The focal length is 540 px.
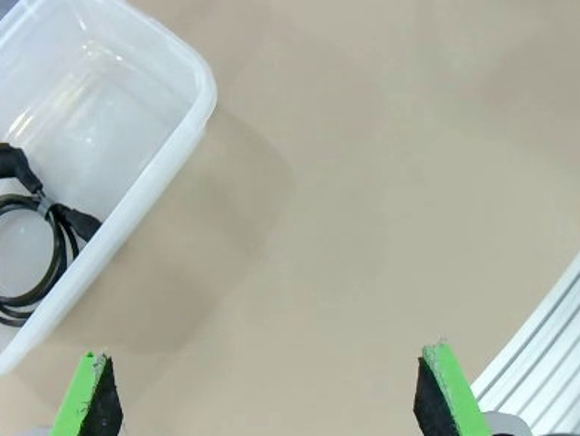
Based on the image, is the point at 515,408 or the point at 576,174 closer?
the point at 576,174

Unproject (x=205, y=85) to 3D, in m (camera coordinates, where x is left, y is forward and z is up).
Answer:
(0.066, 0.414, 0.105)

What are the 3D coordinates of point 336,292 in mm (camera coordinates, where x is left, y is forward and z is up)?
(-45, 508, -71)

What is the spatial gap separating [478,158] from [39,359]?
1.616 ft

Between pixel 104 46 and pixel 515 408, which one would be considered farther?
pixel 515 408

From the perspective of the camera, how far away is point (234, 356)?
49.8 centimetres

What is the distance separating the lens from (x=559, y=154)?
0.533 metres

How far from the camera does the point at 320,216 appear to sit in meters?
0.518

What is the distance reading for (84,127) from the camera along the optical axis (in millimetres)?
515

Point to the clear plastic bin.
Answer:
[183,81]

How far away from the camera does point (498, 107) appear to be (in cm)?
53.8

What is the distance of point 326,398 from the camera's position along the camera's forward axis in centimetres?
49.4

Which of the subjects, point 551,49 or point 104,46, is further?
point 551,49

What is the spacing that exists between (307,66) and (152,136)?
172mm

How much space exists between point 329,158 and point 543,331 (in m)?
0.386

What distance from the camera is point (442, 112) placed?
1.758ft

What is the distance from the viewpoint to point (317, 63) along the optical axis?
54.0 cm

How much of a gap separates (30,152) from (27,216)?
6.8cm
